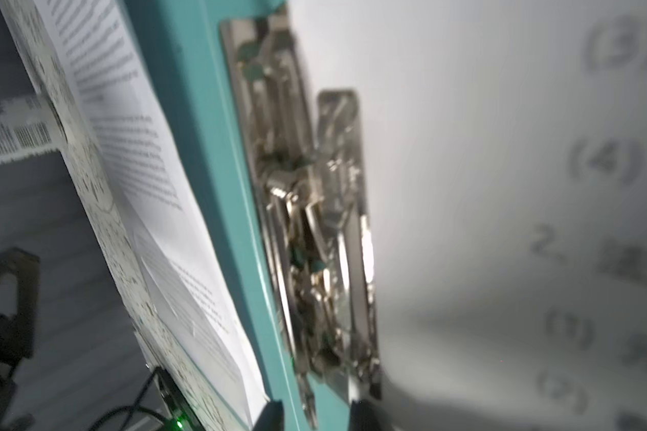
Tell me the gap between the fingertips and the metal clip at pixel 311,221.
55 millimeters.
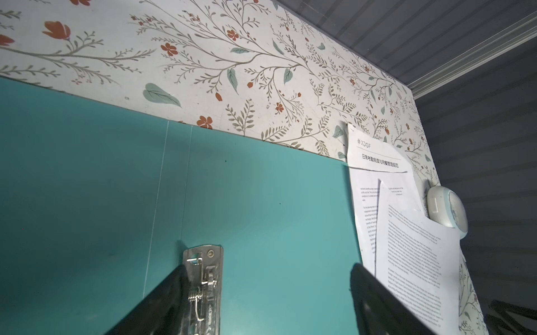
Tell me the gap between the fingertips and the folder at pixel 261,202.
110 millimeters.
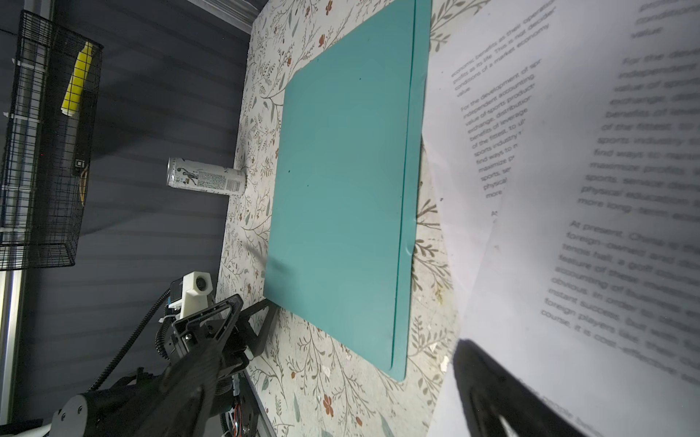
Tell me the gap between the fingertips and the folder at pixel 341,189.
193 millimeters.
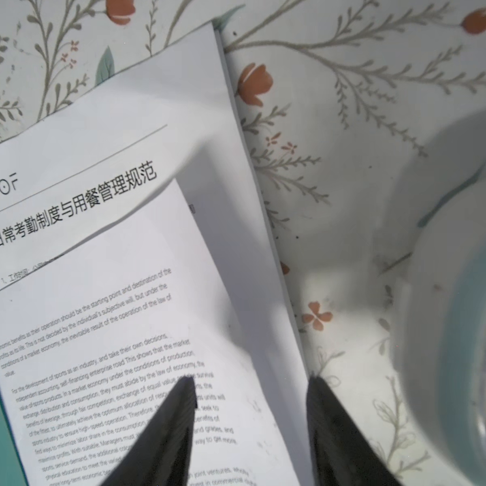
Tell me the gap between the fingertips and the files at pixel 137,320.
76 millimeters.
